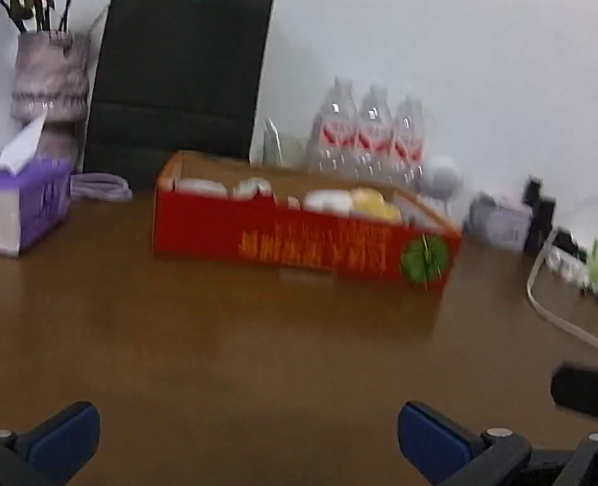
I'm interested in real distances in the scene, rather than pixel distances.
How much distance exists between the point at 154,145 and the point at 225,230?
0.950 ft

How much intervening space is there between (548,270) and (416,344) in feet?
1.59

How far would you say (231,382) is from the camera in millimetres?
281

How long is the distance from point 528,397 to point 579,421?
1.98 inches

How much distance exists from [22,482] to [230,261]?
0.40 m

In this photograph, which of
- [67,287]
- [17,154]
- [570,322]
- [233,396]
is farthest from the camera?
[570,322]

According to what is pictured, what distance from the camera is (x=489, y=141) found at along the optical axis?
834 mm

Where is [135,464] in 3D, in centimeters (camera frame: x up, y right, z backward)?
(-10.6, -7.7, -19.9)

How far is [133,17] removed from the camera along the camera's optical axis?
0.60 meters

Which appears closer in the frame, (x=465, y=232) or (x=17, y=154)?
(x=17, y=154)

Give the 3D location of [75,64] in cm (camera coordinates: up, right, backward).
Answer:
(28.1, -33.0, -62.2)

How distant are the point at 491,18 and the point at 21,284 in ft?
2.82

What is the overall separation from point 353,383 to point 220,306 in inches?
5.03

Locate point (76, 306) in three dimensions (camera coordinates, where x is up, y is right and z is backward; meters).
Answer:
(-0.046, -0.168, -0.325)

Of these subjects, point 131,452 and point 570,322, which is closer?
point 131,452

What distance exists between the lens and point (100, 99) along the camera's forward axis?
625mm

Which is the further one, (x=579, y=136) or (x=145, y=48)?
(x=579, y=136)

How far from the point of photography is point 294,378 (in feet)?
0.98

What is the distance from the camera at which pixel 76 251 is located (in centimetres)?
42.0

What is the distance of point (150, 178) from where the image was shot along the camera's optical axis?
0.67 m

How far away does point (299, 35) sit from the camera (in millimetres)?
741

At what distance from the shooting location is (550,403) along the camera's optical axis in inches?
12.89

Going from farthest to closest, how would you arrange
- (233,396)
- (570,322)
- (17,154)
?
(570,322) > (17,154) > (233,396)
